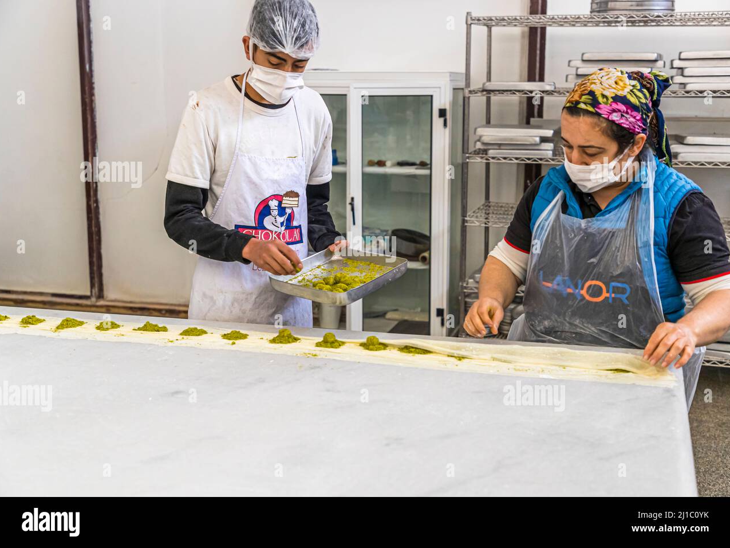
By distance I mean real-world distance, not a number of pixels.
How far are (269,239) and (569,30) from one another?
222 centimetres

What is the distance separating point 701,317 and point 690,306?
1878 mm

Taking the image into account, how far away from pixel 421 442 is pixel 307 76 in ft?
8.58

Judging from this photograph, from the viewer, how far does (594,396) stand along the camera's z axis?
1375mm

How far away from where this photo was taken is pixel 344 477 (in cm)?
109

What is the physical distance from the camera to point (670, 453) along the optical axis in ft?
3.76

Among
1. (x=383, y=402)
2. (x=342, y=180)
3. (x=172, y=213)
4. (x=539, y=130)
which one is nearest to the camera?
(x=383, y=402)

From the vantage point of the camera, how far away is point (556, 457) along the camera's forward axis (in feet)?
3.75

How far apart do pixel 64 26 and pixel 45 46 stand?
18cm

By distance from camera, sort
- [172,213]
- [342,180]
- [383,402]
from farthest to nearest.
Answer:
[342,180]
[172,213]
[383,402]

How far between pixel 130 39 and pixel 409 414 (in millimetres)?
3508

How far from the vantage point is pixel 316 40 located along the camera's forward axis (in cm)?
194

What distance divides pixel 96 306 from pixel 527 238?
3362 millimetres

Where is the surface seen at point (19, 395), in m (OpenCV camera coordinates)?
(-0.67, 0.24, 1.42)

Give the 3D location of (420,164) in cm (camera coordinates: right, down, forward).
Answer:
(27, -53, 353)

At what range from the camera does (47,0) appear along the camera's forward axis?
13.7 ft

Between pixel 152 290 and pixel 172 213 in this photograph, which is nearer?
pixel 172 213

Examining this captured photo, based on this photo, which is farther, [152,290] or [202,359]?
[152,290]

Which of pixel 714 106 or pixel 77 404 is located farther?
pixel 714 106

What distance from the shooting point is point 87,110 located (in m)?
4.19

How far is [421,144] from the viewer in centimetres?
354

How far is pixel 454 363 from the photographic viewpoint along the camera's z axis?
5.09 ft

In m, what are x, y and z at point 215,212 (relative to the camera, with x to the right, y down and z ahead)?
(-0.41, -0.17, 1.97)
